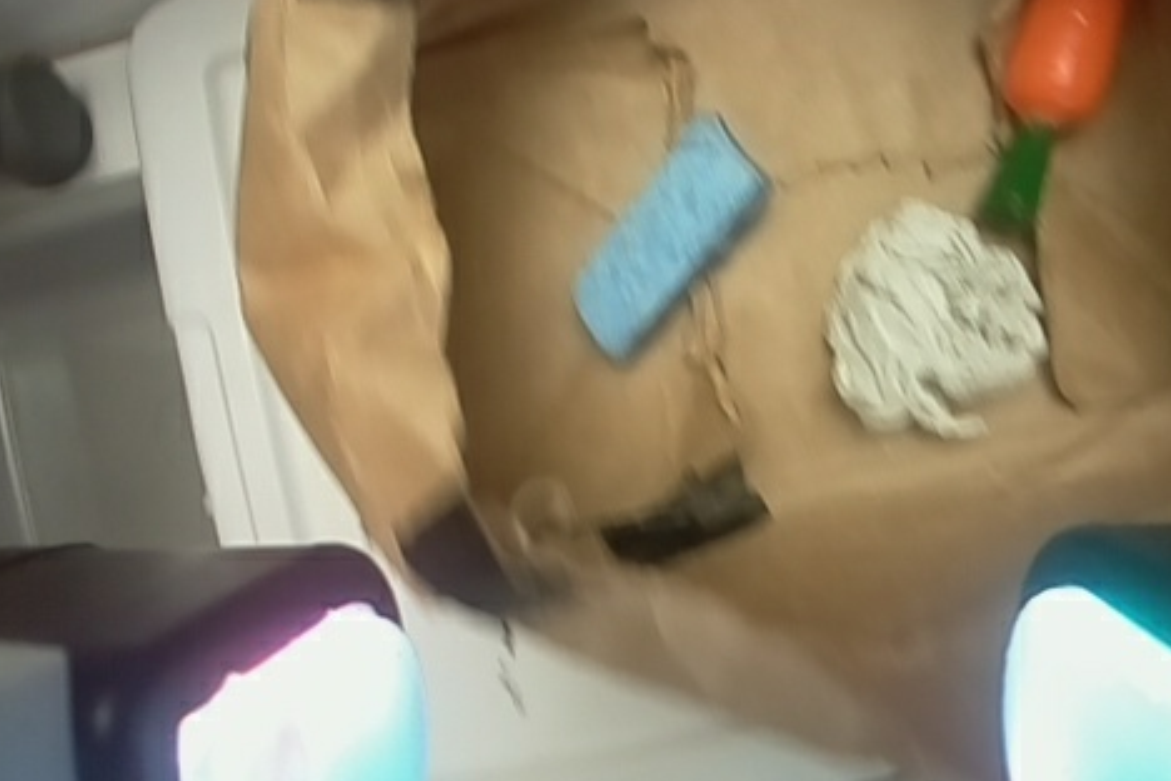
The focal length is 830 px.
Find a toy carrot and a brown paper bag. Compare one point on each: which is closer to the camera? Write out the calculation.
Toy carrot: at (1072, 33), depth: about 22.7 cm
Brown paper bag: at (349, 329), depth: about 14.9 cm
Comparison: 14.9 < 22.7
Answer: brown paper bag
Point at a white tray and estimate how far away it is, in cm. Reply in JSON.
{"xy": [198, 178], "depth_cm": 25.4}
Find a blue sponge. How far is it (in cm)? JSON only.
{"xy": [666, 236], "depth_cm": 22.6}
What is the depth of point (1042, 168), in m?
0.232
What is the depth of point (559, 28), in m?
0.250
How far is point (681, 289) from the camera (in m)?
0.230
